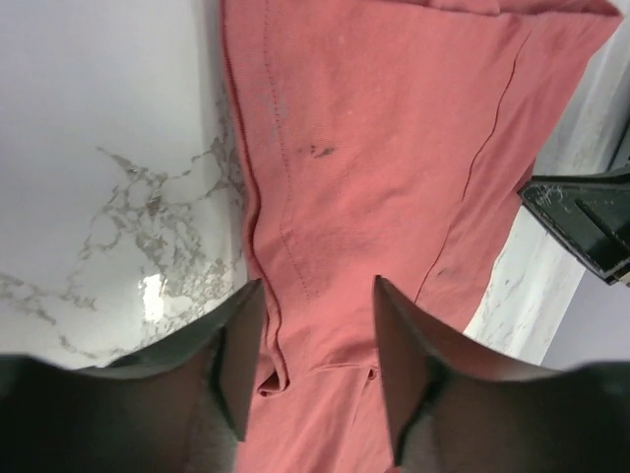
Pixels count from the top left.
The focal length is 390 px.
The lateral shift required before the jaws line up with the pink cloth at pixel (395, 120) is 37 millimetres right.
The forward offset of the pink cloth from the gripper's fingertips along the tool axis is 77 millimetres.
